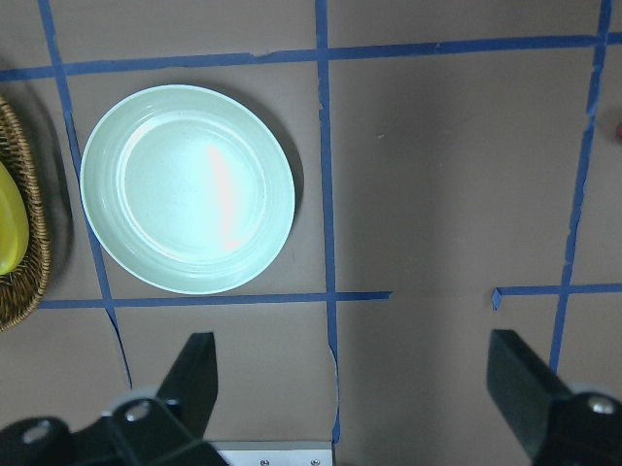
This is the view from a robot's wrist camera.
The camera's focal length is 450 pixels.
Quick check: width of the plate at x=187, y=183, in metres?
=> 0.196 m
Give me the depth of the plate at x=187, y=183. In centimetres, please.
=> 43.4 cm
